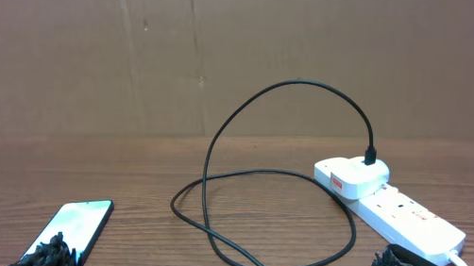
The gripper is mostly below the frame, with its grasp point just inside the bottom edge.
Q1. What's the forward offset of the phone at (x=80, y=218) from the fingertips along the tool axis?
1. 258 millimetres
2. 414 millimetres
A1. 1.

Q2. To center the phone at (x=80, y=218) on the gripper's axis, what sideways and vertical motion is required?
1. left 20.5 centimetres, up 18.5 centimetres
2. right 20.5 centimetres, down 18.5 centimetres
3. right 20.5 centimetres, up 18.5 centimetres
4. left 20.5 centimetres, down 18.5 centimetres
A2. 4.

